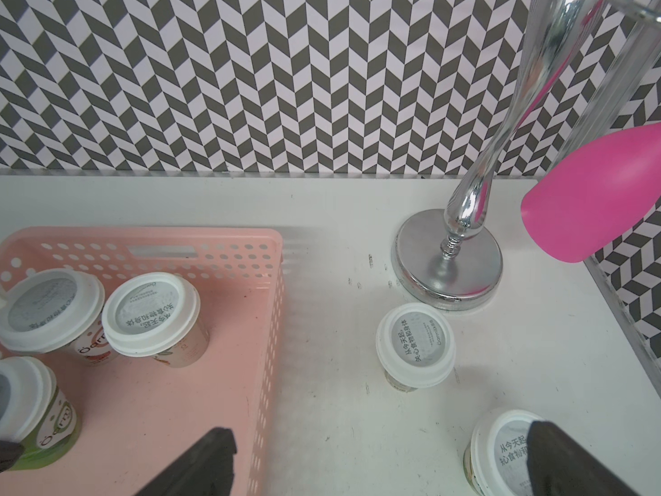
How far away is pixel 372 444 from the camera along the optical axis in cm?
27.5

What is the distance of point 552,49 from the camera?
0.645 ft

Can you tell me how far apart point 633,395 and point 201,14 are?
0.63 m

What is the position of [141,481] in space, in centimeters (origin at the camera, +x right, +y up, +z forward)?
(-15.7, -18.4, 26.3)

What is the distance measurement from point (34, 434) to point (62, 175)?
0.41 meters

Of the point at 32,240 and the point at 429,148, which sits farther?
the point at 429,148

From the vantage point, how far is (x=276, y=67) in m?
0.41

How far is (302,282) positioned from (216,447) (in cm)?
30.0

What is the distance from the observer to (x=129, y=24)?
382 mm

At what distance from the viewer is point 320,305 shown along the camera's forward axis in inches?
14.37

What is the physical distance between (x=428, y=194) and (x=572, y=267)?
0.23 m

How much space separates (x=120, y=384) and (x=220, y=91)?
345 millimetres

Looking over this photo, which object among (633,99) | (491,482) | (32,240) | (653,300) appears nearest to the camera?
(491,482)

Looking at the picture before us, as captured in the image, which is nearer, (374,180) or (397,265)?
(397,265)

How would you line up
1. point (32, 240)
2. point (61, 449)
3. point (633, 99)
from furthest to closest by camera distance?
point (633, 99) → point (32, 240) → point (61, 449)

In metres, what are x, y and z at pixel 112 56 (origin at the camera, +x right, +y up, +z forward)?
(-0.259, 0.214, 0.405)

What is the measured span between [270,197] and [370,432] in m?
0.34

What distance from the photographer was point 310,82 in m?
0.42

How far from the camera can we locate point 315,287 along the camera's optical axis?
38.1 cm

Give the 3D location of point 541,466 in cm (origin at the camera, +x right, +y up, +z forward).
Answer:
(5.8, -5.6, 7.4)

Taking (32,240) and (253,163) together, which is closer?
(32,240)

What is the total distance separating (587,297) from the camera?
1.209ft

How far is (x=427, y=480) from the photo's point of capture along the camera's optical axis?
258mm
